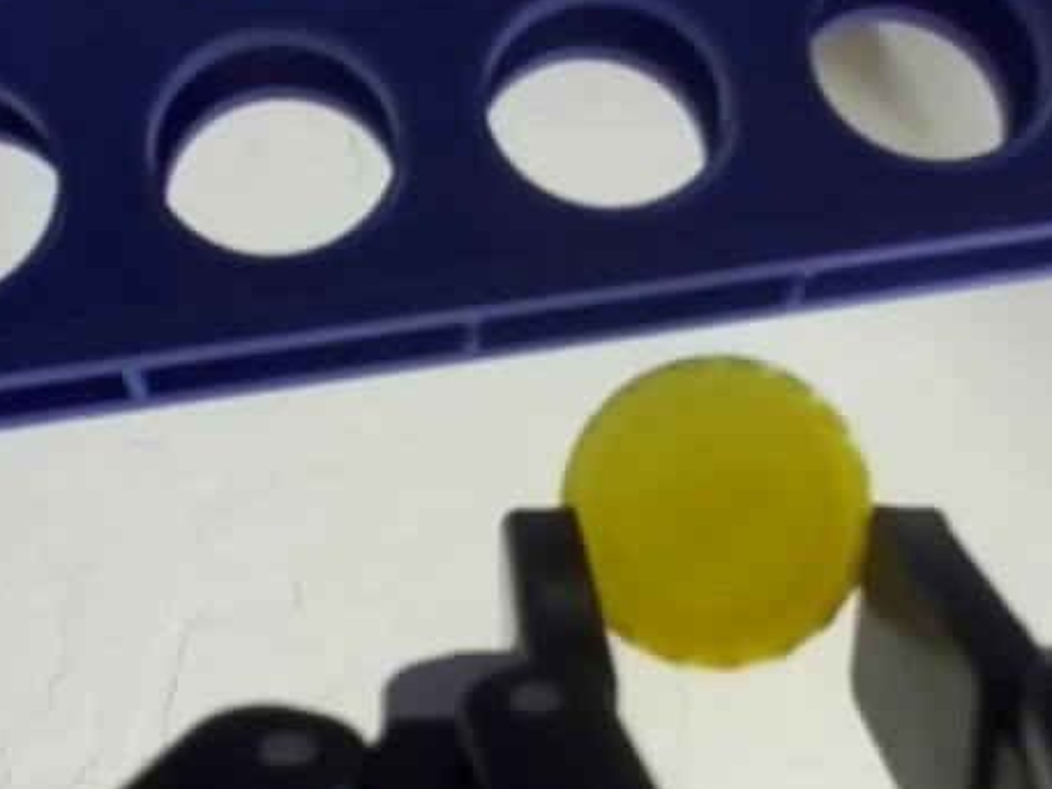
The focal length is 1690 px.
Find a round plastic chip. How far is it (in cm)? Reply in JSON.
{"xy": [720, 474], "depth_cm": 16.4}
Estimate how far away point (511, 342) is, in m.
0.180
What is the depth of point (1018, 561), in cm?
74.7
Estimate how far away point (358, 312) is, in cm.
16.7
